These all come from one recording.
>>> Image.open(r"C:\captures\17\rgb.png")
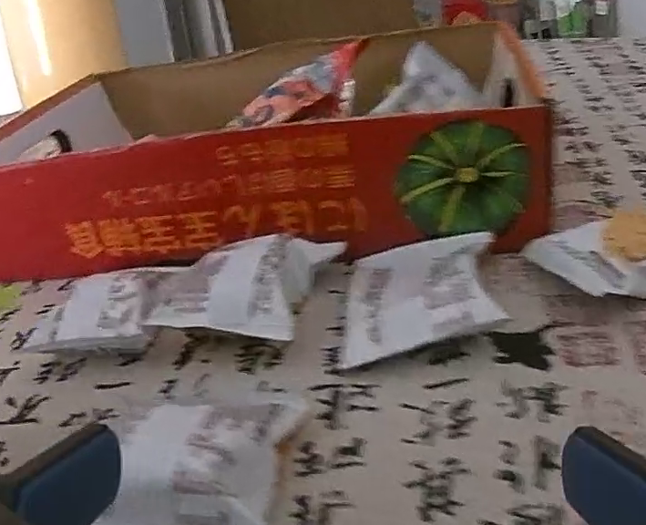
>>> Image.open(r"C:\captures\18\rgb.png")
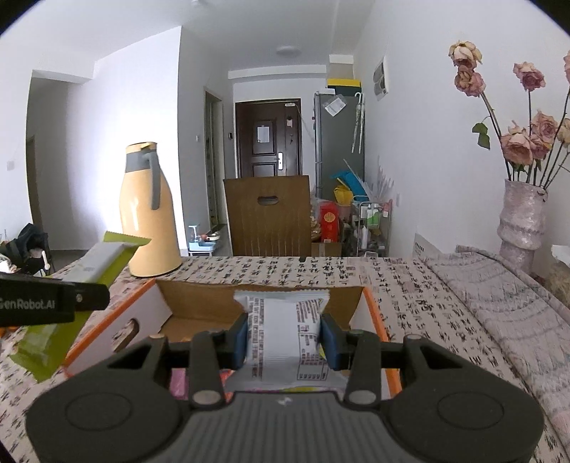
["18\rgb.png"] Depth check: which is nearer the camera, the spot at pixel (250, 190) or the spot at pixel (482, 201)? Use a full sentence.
Weighing the spot at pixel (250, 190) against the spot at pixel (482, 201) for camera distance, the nearer is the spot at pixel (482, 201).
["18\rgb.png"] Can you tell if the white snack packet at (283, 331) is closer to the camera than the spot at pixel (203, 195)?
yes
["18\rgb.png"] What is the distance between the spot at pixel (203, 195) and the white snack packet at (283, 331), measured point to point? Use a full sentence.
The real-world distance between the spot at pixel (203, 195) and the white snack packet at (283, 331) is approximately 346.4cm.
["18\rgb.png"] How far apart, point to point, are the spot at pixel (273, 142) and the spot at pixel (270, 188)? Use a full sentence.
The actual distance between the spot at pixel (273, 142) and the spot at pixel (270, 188) is close to 370.4cm.
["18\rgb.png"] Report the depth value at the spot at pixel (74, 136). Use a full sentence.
The distance between the lens and the spot at pixel (74, 136) is 235.6cm.
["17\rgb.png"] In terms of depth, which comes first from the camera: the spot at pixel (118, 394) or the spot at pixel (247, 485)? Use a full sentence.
Depth-wise, of the spot at pixel (118, 394) and the spot at pixel (247, 485), the nearer is the spot at pixel (247, 485).
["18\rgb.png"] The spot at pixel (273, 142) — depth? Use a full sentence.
The distance from the camera to the spot at pixel (273, 142) is 443.2cm.
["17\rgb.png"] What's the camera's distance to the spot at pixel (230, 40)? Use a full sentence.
The camera is separated from the spot at pixel (230, 40) by 124.1cm.
